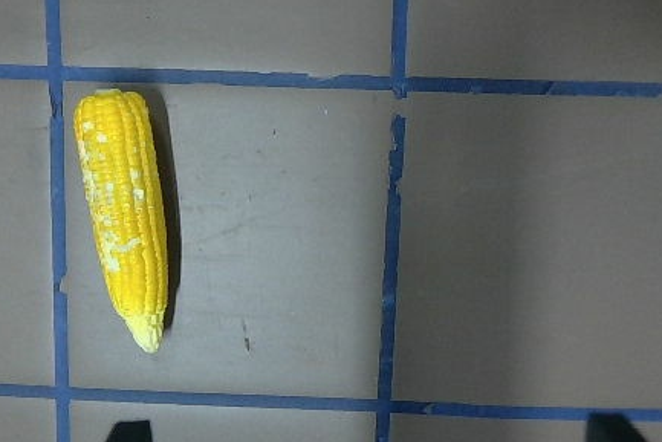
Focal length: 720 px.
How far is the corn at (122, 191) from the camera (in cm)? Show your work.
True size ≈ 18.1 cm
Endpoints: (106, 91), (149, 352)
Size in the image = √((149 - 106)² + (352 - 91)²) = 265 px
Distance = focal length × true size / size in the image = 720 × 18.1 / 265 = 49.2 cm
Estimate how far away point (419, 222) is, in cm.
49.9
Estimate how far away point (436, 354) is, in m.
0.516
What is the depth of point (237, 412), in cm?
52.7
